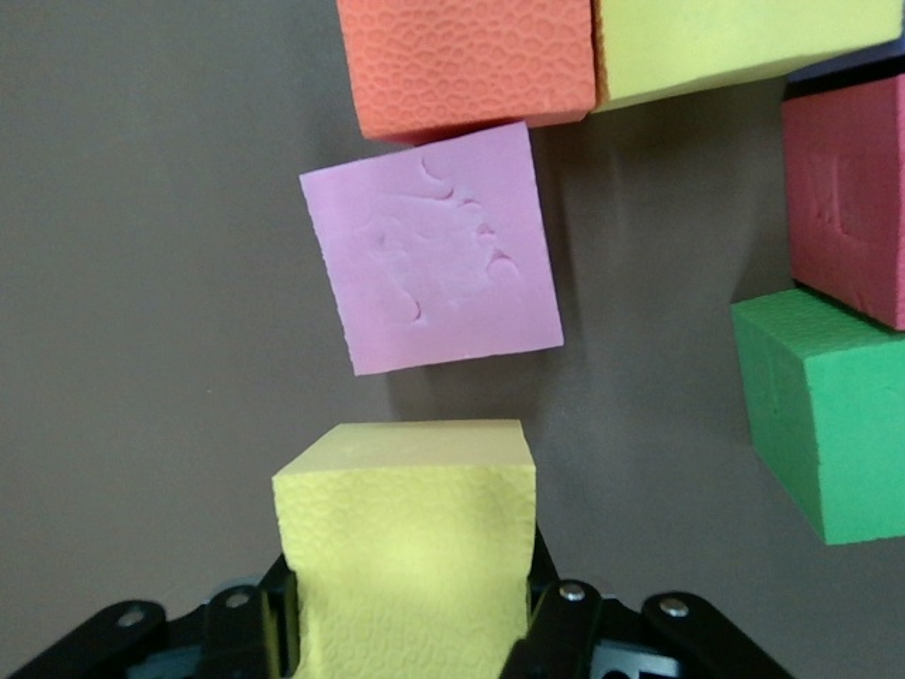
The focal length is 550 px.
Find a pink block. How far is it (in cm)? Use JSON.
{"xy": [431, 266], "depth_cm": 15.2}
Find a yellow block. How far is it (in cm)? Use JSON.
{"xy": [406, 531], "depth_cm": 12.2}
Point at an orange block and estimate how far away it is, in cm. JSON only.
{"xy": [474, 64], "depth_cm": 13.2}
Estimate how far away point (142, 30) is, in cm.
19.8
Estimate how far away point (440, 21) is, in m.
0.130
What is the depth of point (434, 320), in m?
0.157
